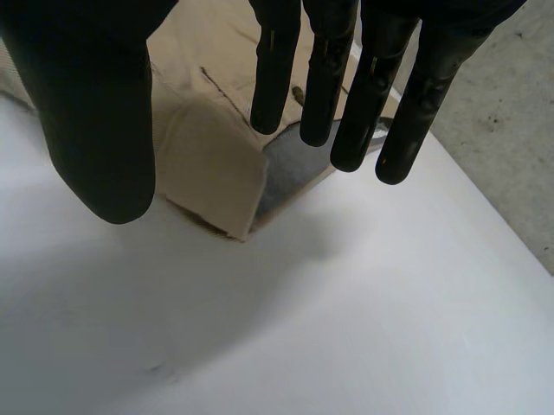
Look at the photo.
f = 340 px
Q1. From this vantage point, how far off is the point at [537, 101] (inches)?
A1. 18.4 inches

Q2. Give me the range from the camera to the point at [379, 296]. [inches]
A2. 7.7 inches

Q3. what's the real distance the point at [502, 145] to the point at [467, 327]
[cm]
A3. 37.4 centimeters

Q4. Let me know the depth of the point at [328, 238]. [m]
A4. 0.201 meters

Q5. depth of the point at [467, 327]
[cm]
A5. 23.7 centimeters

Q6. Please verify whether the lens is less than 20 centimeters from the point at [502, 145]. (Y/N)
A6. N

